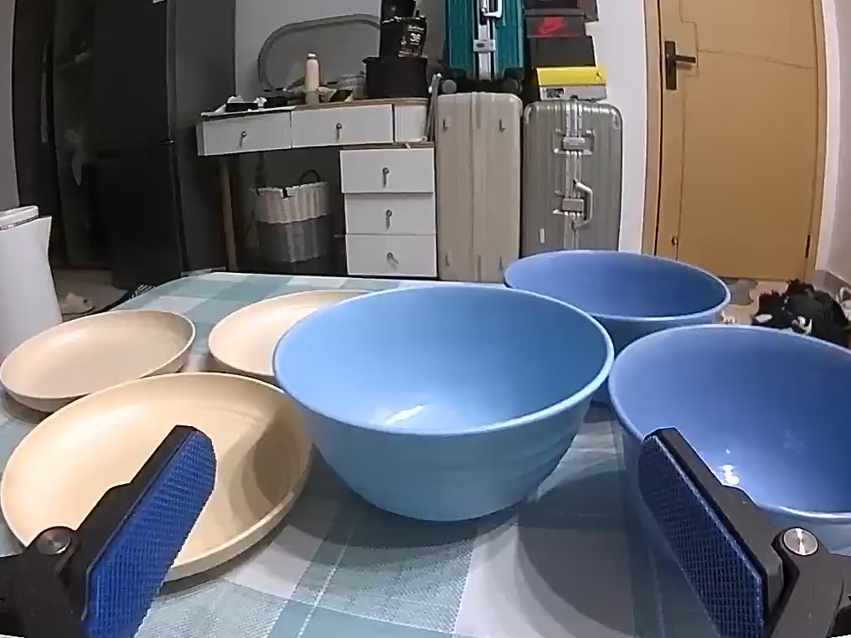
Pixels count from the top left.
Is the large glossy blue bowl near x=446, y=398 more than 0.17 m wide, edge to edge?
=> No.
